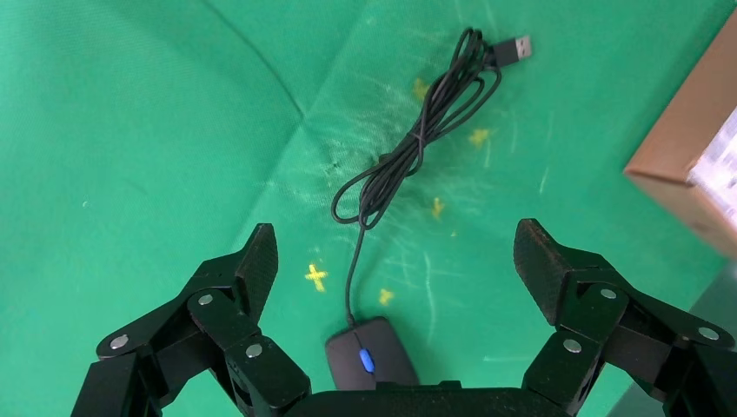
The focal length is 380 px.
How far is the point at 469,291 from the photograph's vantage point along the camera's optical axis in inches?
12.52

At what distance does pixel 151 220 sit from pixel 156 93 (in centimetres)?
7.8

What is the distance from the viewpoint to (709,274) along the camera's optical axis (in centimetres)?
38.6

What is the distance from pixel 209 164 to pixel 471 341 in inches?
10.22

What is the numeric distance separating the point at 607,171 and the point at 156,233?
1.137 ft

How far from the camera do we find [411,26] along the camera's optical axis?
0.239 m

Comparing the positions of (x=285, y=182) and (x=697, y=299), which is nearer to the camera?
(x=285, y=182)

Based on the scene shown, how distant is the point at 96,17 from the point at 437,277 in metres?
0.274

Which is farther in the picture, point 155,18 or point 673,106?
point 673,106

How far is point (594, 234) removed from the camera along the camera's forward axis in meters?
0.333

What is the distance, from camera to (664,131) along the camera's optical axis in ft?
0.977

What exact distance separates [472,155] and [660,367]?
202mm

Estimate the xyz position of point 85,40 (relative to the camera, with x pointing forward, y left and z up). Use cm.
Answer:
(20.1, 15.3, 9.2)

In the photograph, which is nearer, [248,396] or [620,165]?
[248,396]

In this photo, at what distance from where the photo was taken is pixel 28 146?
0.688 feet

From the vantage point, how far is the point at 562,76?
0.907 feet

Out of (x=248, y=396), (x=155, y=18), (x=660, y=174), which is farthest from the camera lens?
(x=660, y=174)

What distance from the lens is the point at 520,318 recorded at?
1.120 ft

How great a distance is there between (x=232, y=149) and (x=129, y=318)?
13.5cm

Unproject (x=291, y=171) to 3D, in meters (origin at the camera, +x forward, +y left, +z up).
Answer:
(0.250, 0.052, 0.027)

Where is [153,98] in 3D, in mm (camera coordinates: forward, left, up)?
(217, 125, 66)

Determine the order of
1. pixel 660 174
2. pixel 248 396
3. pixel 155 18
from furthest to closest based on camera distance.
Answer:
pixel 660 174 → pixel 155 18 → pixel 248 396

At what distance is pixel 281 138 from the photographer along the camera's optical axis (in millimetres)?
242
